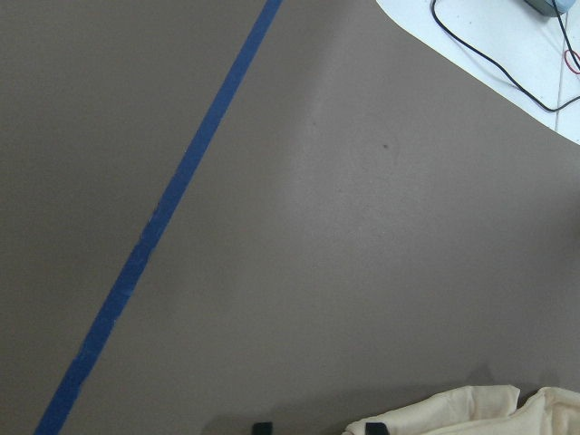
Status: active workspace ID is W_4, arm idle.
What depth would a depth sensor at the camera report for the spot seen at [470, 411] (cm)?
=> 28.3 cm
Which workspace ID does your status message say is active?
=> The active workspace ID is W_4.
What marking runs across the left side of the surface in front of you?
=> A diagonal blue stripe
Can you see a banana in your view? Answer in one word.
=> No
camera to the spot at [481, 234] distance pls
Answer in cm.
=> 33.1 cm
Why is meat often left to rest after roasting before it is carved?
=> To help it keep its juices
What distance is there between the spot at [561, 34] and the spot seen at [470, 411] (cm)?
=> 62.1 cm
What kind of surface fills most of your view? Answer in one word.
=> Table
